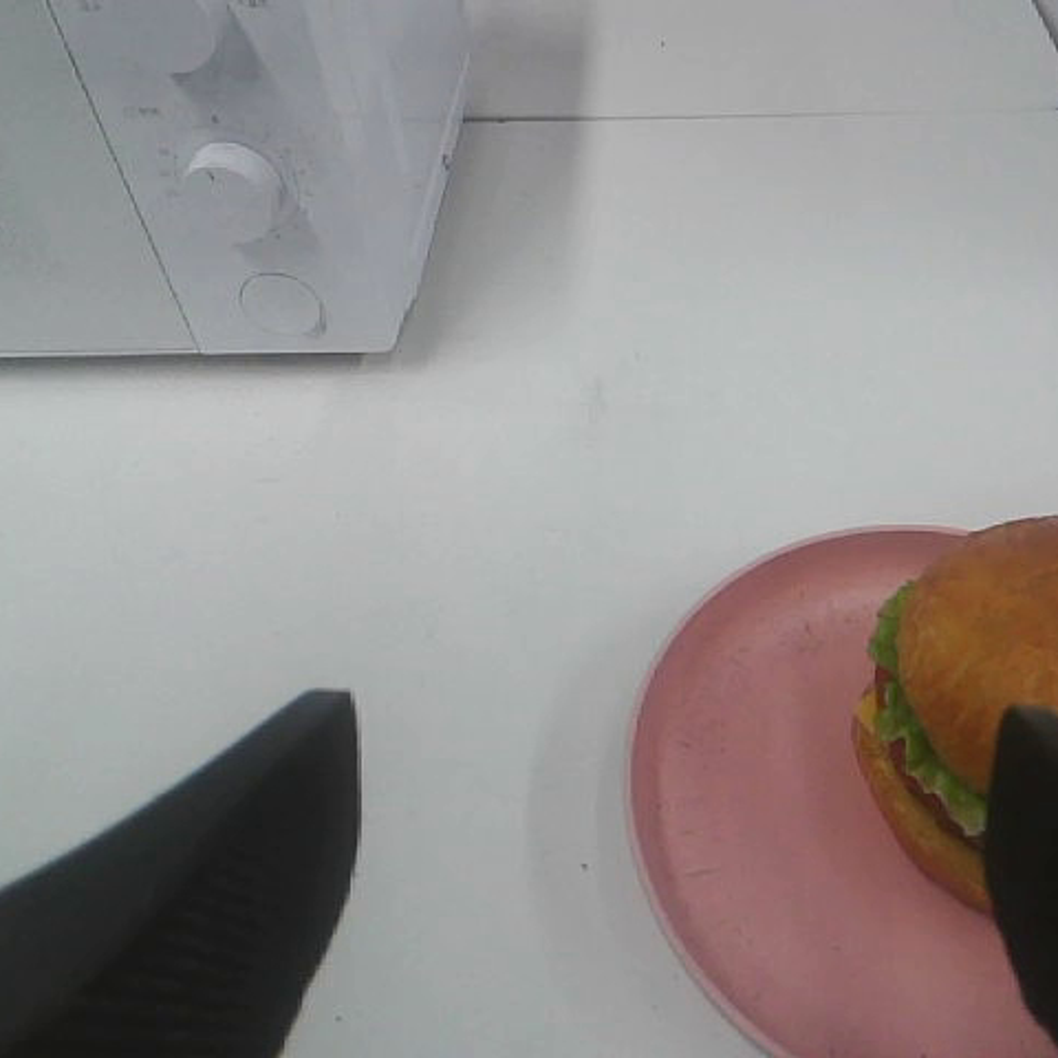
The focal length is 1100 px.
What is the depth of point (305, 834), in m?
0.100
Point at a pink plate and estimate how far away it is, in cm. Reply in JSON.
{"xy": [805, 924], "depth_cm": 34.9}
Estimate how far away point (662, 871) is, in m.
0.354
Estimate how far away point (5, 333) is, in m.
0.515
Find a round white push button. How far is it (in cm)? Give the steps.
Position in the image: (281, 303)
Endpoints: (241, 305), (322, 305)
Apparent size = 322 - 241 = 81 px
Real size ~ 3.7 cm
Distance from the camera = focal length * real size / apparent size = 1100 * 3.7 / 81 = 50.2 cm
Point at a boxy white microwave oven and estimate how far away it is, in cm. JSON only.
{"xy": [212, 175], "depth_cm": 43.7}
